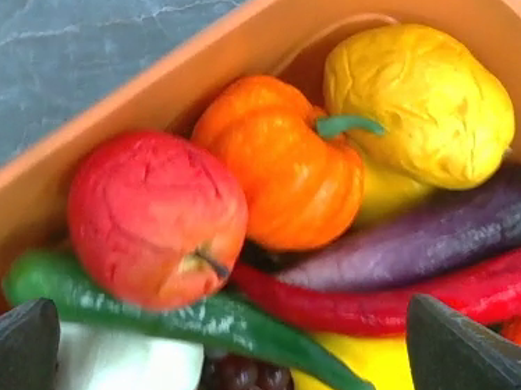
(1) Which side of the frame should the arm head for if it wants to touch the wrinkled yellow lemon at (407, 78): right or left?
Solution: right
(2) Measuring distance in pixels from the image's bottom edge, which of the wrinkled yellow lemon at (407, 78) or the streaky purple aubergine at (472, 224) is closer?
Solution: the streaky purple aubergine
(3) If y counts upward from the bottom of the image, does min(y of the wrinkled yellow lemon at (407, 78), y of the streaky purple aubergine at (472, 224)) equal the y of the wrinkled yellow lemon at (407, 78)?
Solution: no
